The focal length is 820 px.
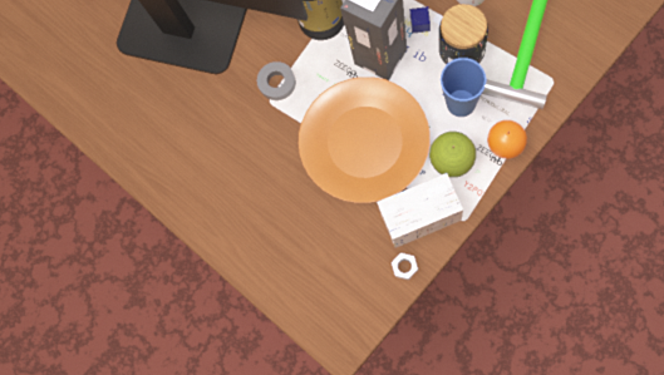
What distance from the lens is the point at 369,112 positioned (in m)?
1.453

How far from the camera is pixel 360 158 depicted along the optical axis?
1434mm

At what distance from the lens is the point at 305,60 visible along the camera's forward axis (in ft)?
4.911

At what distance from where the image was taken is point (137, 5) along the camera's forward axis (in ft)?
5.103

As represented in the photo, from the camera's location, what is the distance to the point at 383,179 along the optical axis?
1.415 meters

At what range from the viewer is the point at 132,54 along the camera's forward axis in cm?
153.2

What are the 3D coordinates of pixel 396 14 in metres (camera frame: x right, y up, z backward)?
(0.102, 0.275, -1.293)

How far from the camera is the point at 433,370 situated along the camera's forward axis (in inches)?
80.14

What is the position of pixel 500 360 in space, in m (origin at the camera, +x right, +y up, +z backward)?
(0.418, -0.430, -2.021)

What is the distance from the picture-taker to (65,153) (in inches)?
90.54

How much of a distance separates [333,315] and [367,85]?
0.406m

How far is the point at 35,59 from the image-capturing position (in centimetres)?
156.4

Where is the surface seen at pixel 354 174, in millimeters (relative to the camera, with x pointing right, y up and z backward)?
(40, 22, -1428)
